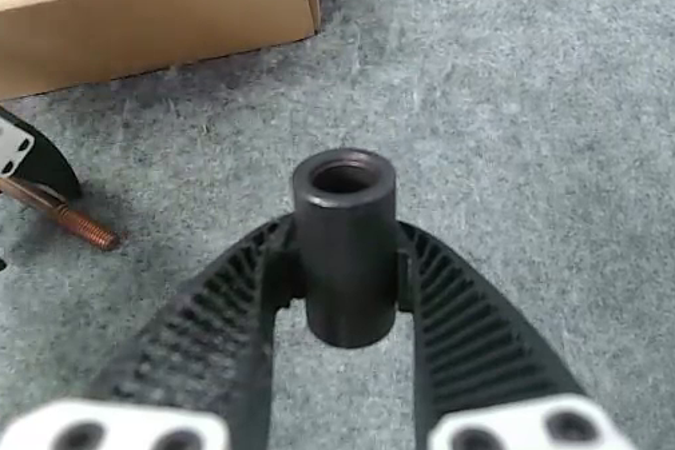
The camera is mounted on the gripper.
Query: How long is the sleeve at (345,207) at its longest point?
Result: Best guess, 4.2 cm.
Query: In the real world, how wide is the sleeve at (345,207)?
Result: Best guess: 2.0 cm.
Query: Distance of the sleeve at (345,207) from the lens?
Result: I'd say 10.8 cm.
